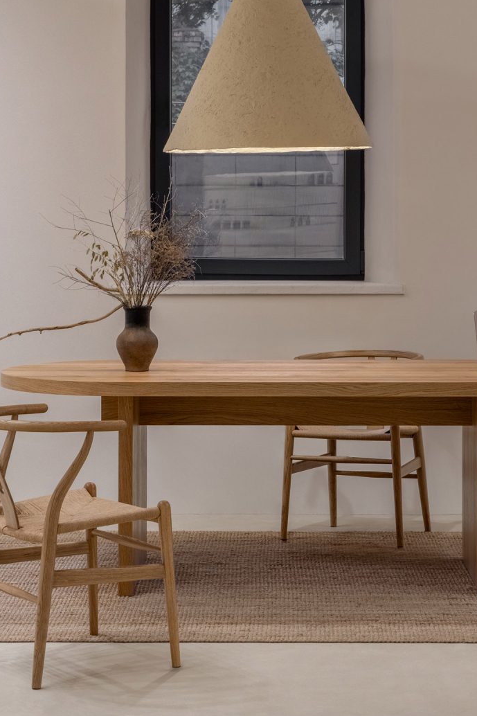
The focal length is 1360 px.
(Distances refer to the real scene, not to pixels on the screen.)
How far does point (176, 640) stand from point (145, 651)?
29 centimetres

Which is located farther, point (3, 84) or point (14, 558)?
point (3, 84)

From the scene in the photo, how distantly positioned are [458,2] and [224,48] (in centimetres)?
157

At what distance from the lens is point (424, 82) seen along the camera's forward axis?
5.87 metres

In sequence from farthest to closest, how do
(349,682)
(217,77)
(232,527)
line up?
(232,527), (217,77), (349,682)

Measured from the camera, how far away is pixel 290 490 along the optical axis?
588 cm

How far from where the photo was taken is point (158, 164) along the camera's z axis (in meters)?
6.43

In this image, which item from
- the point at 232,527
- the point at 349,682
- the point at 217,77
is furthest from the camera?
the point at 232,527

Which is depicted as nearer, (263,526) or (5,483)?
(5,483)

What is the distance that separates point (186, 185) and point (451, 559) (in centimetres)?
226

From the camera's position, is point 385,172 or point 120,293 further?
point 385,172

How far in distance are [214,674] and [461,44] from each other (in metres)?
3.08

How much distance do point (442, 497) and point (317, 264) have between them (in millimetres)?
1253

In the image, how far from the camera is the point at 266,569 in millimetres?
5207

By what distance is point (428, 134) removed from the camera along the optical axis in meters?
5.90

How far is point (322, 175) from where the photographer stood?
254 inches

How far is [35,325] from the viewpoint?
240 inches

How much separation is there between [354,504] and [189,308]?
1136mm

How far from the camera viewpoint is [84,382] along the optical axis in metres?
4.69

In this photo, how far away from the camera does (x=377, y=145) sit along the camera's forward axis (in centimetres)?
626

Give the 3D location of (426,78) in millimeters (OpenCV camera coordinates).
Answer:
(823, -1226, 5872)

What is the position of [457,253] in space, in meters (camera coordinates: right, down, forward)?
(0.96, -0.46, 5.94)

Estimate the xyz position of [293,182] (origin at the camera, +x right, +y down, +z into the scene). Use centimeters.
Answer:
(26, -84, 646)
